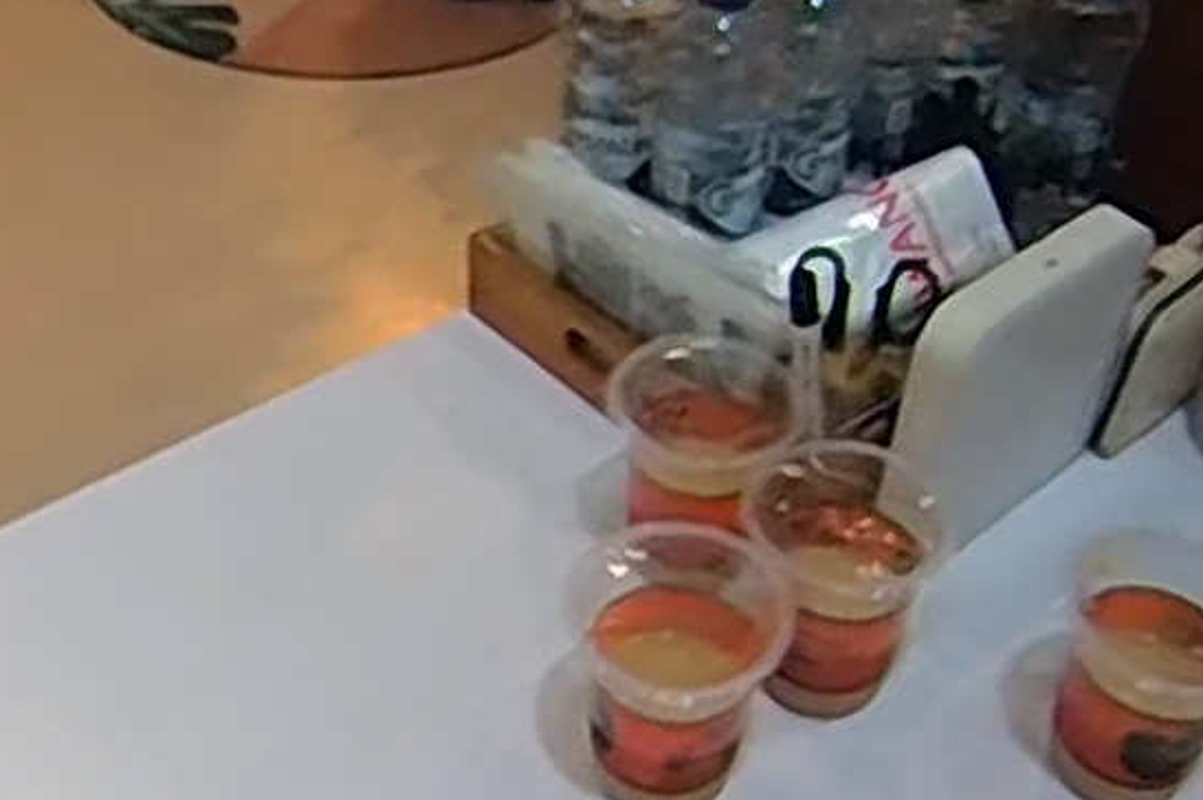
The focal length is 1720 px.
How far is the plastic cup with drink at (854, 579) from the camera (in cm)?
75.8
